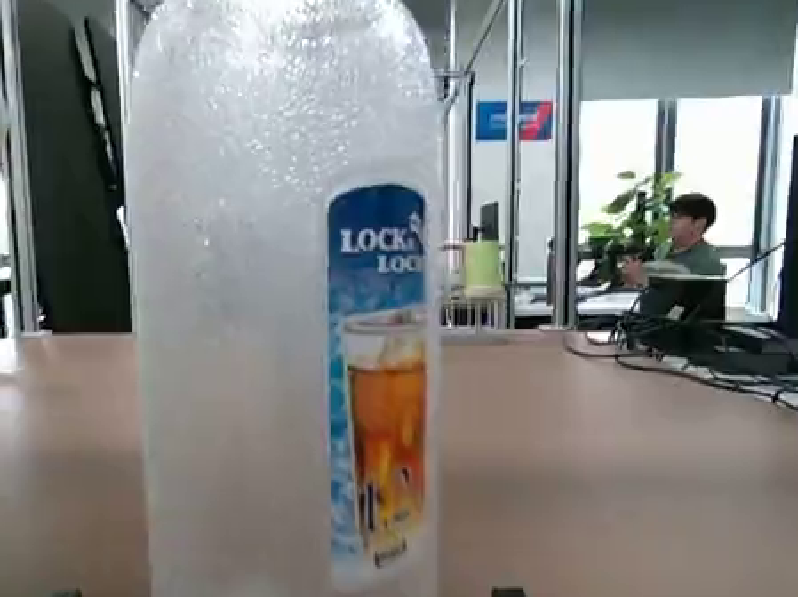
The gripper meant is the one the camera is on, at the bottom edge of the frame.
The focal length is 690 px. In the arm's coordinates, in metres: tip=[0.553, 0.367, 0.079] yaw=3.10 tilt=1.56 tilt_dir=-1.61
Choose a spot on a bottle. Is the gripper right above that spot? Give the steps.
Bottle: at (288, 354)
Where the gripper would land: below the picture
Offset right in the picture ~ -0.002 m
Offset up in the picture ~ 0.020 m
Picture right, in the arm's axes = (cos(yaw), sin(yaw)) = (cos(3.10), sin(3.10)) = (-0.999, 0.042)
Picture up, in the arm's axes = (-sin(yaw), cos(yaw)) = (-0.042, -0.999)
Move = offset right * picture right + offset up * picture up = -0.002 * (-0.999, 0.042) + 0.020 * (-0.042, -0.999) = (0.001, -0.020) m
Target = tip + move = (0.553, 0.367) + (0.001, -0.020) = (0.554, 0.347) m
Distance to move = sqrt(0.001**2 + (-0.020)**2) = 0.02002 m
Lined up (within 0.02 m)? 0.02002 >= 0.02, so no
